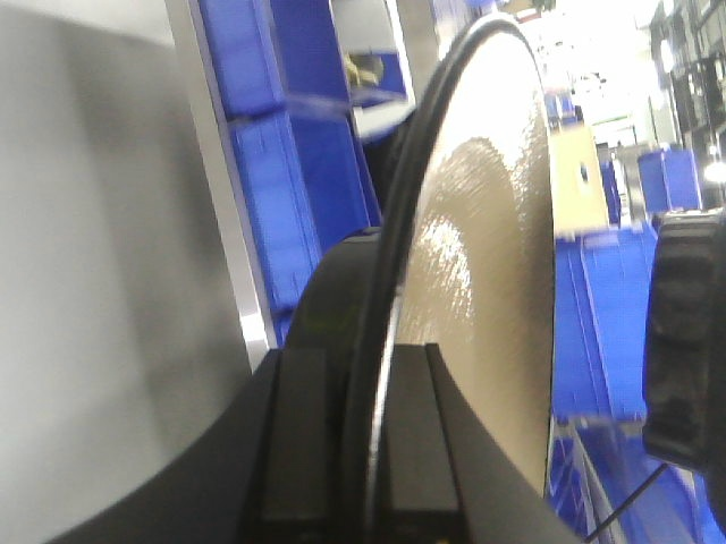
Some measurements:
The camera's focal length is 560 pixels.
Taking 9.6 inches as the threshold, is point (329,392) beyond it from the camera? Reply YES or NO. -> NO.
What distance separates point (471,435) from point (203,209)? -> They're about 170.9 centimeters apart.
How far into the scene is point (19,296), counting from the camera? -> That's 116.8 centimeters.
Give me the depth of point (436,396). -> It's roughly 9.8 centimeters from the lens.
